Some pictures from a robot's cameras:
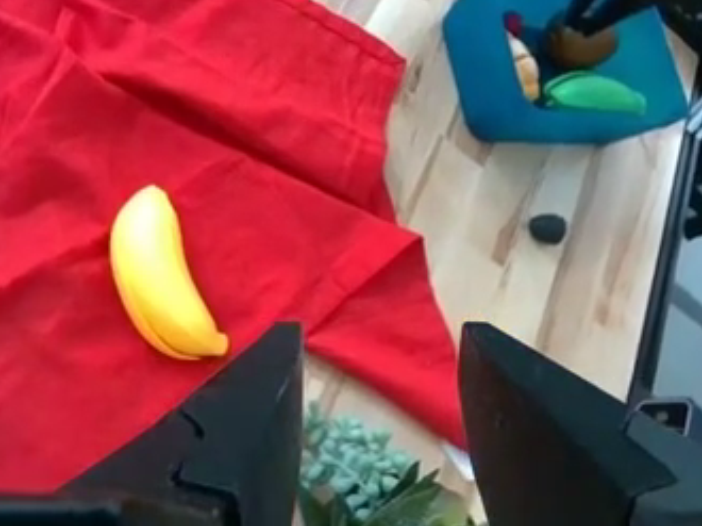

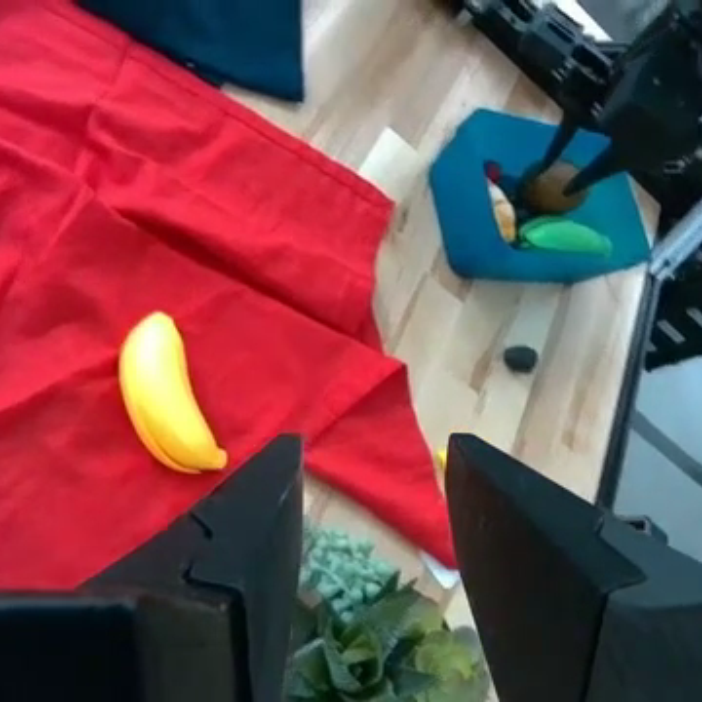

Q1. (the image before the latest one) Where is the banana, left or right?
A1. left

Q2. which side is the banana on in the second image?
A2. left

